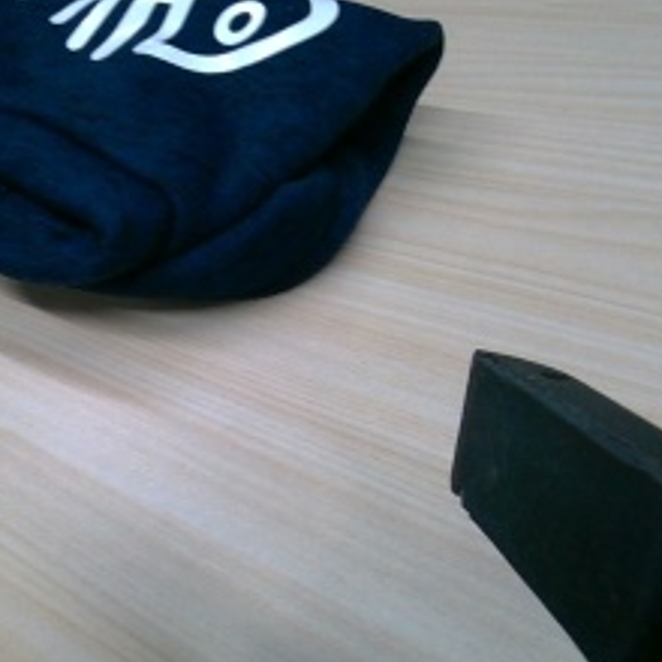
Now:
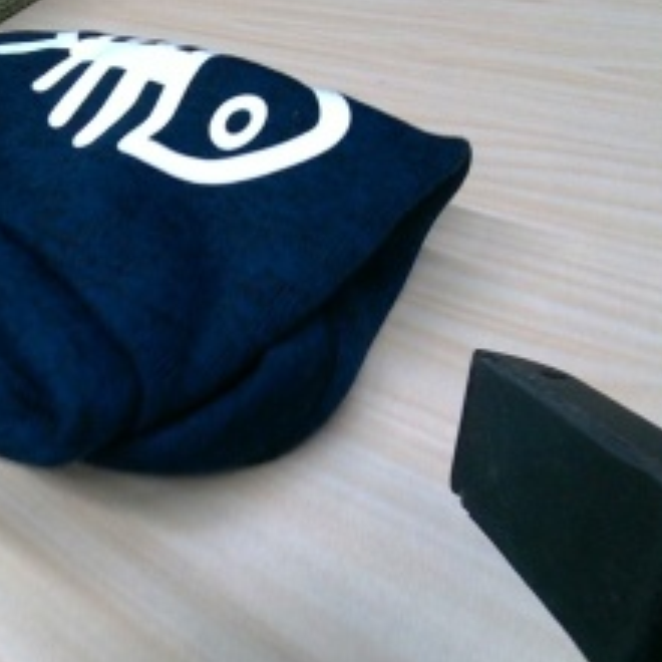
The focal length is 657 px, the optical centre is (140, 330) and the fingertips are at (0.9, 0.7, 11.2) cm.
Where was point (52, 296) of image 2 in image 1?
[85, 157]
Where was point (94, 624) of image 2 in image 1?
[144, 420]
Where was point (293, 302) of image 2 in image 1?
[300, 142]
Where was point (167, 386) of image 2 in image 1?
[195, 208]
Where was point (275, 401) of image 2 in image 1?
[290, 225]
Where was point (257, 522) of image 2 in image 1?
[279, 334]
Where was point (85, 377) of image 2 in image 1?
[124, 199]
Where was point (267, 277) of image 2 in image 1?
[276, 127]
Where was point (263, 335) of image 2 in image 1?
[276, 170]
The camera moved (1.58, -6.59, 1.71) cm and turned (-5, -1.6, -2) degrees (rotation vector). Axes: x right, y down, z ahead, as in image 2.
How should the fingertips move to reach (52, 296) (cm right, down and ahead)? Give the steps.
Match in image 1: (85, 157)
Lens distortion: small
With the camera's turn undone = (85, 157) rotated by (5, 1.6, 2) degrees = (109, 93)
Parallax in y = 93 − 296 = -203 px
Pixels from centre = 93 − 330 = -237 px
Depth = (focal length × move down − pixels from centre × move ahead) / parallax = (657 × (-6.59) − (-237) × 1.71) / (-203) = (-4329.63 − (-405.27)) / (-203) = -3924.36 / (-203) = 19.3 cm
Right of the camera = (x − centre x) × depth / focal length = (52 − 140) × 19.3 / 657 = -2.6 cm
Down from the camera = (y − centre y) × depth / focal length = (296 − 330) × 19.3 / 657 = -1.0 cm
Offset = (right, down, depth) − fingertips = (-2.6, -1.0, 19.3) − (0.9, 0.7, 11.2) = (-3.5, -1.7, 8.1) cm
Between the fingers? no
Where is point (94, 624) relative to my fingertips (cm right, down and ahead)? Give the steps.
Match in image 1: (144, 420)
Lens distortion: small
With the camera's turn undone = (144, 420) rotated by (5, 1.6, 2) degrees = (160, 363)
Parallax in y = 363 − 624 = -261 px
Pixels from centre = 363 − 330 = 33 px
Depth = (focal length × move down − pixels from centre × move ahead) / parallax = (657 × (-6.59) − 33 × 1.71) / (-261) = (-4329.63 − 56.43) / (-261) = -4386.06 / (-261) = 16.8 cm
Right of the camera = (x − centre x) × depth / focal length = (94 − 140) × 16.8 / 657 = -1.2 cm
Down from the camera = (y − centre y) × depth / focal length = (624 − 330) × 16.8 / 657 = 7.5 cm
Offset = (right, down, depth) − fingertips = (-1.2, 7.5, 16.8) − (0.9, 0.7, 11.2) = (-2.1, 6.8, 5.6) cm
Between the fingers? no
